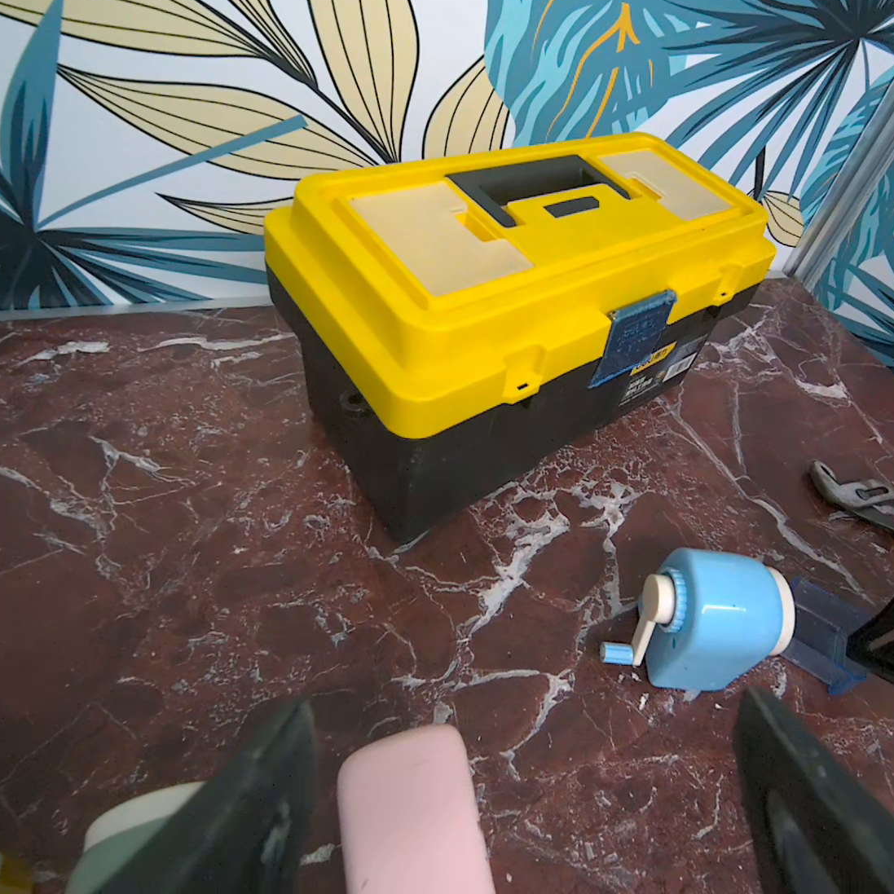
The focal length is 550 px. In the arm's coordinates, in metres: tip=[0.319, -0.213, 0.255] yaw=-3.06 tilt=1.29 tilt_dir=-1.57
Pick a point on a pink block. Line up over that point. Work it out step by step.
Pink block: at (405, 783)
Where the gripper would land: (416, 876)
Gap right in the picture ≈ -0.009 m
Gap up in the picture ≈ 0.028 m
Picture right, in the arm's axes = (cos(yaw), sin(yaw)) = (cos(-3.06), sin(-3.06)) = (-0.997, -0.082)
Picture up, in the arm's axes = (-sin(yaw), cos(yaw)) = (0.082, -0.997)
Move = gap right × picture right + gap up × picture up = -0.009 × (-0.997, -0.082) + 0.028 × (0.082, -0.997) = (0.011, -0.027) m
New position = tip + move = (0.319, -0.213) + (0.011, -0.027) = (0.330, -0.240) m
Length of the move = √(0.011² + (-0.027)²) = 0.029 m
Lined up before the move (within 0.02 m)? 0.029 ≥ 0.02, so no
